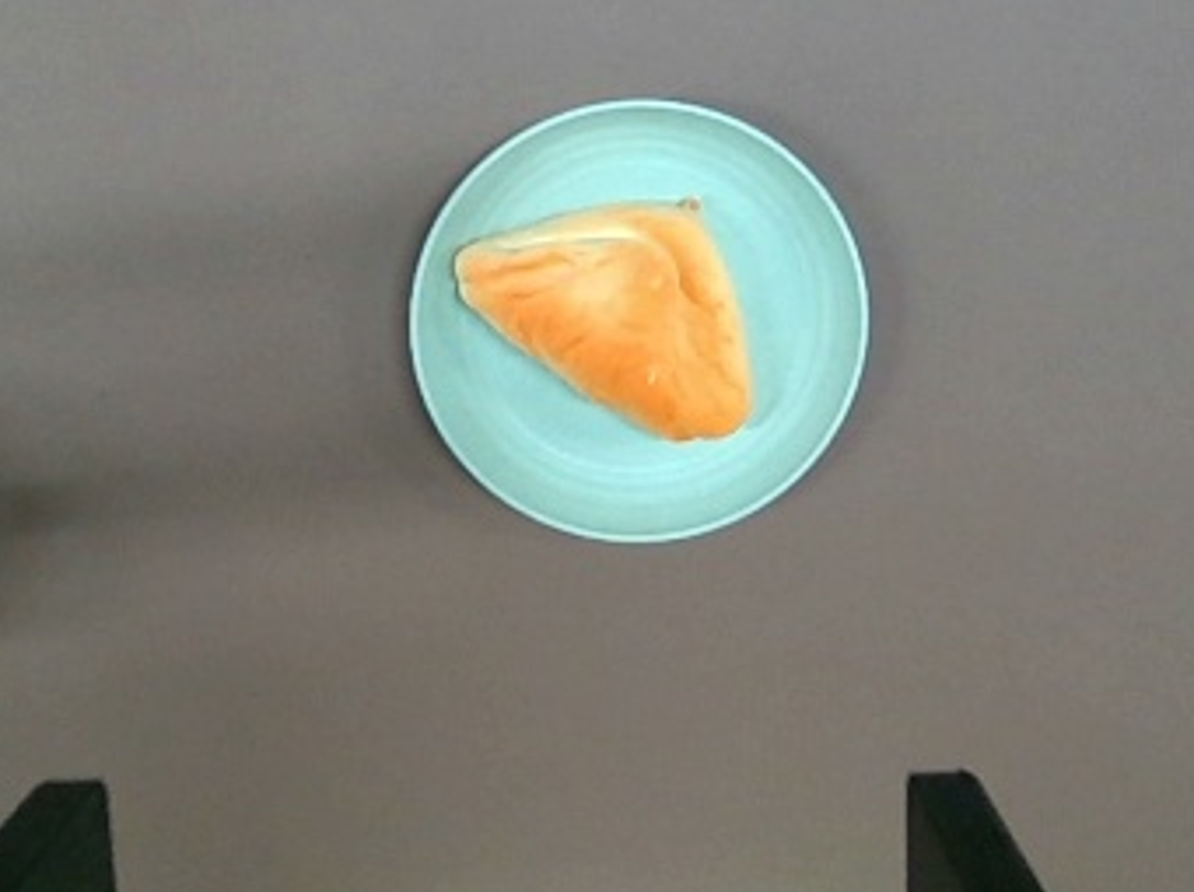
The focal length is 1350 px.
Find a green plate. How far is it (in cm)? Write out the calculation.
Pixel: (523, 425)
Endpoints: (411, 321), (866, 321)
Size in the image = 866 - 411 = 455 px
Physical size: about 20.1 cm
Distance from the camera = focal length * physical size / size in the image = 1350 * 20.1 / 455 = 59.6 cm
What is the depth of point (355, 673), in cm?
65.2
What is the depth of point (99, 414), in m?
0.618
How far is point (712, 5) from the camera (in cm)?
58.2
